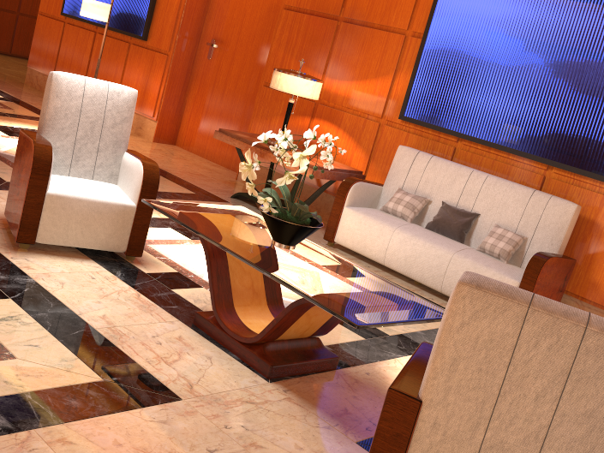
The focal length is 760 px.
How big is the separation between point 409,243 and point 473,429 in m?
3.61

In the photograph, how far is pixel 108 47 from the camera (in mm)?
9565

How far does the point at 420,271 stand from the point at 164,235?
1.89 meters

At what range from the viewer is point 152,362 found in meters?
3.27

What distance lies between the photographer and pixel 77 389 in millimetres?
2865

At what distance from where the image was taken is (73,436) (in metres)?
2.56

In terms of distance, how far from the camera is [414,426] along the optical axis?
87.8 inches

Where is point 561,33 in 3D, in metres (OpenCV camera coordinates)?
(1.94, -1.44, 5.71)

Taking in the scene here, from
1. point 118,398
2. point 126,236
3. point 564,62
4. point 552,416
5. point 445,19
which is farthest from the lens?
point 445,19

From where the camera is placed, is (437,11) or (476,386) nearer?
(476,386)

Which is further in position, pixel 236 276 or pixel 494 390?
pixel 236 276

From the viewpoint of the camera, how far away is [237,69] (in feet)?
28.0

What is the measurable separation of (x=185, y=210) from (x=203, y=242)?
0.28 m

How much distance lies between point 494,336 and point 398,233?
3.75 metres

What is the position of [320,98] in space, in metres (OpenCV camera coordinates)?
(0.18, -1.23, 7.27)

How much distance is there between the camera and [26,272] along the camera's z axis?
3.85 meters

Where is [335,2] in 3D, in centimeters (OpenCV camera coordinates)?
(32, -213, 717)

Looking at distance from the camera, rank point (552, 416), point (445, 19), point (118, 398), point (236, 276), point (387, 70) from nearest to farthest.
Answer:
point (552, 416)
point (118, 398)
point (236, 276)
point (445, 19)
point (387, 70)

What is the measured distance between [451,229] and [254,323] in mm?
2506

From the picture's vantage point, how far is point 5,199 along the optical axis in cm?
499

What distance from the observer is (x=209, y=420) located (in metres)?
2.93

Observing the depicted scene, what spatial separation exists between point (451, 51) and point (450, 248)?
1.78 m

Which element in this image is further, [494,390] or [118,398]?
[118,398]
